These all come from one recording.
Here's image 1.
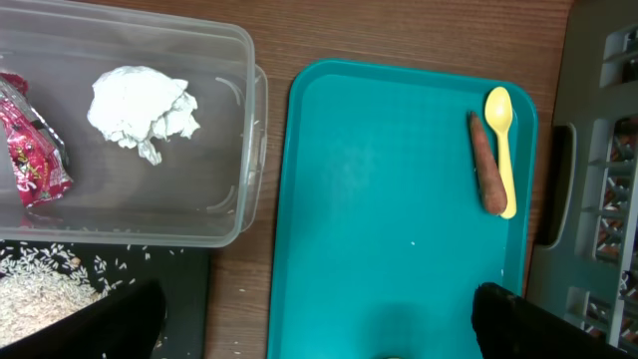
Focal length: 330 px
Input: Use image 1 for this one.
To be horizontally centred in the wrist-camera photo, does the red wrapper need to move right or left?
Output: Right
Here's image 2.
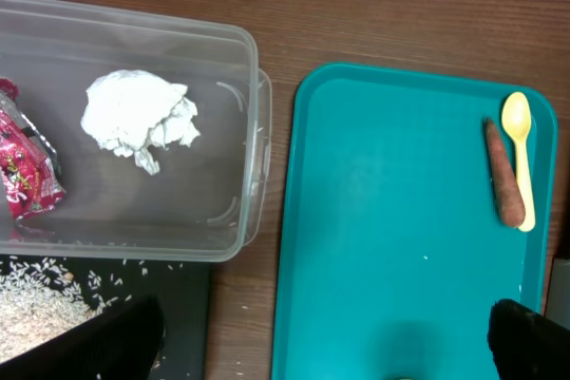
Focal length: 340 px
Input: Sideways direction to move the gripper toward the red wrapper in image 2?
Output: Left
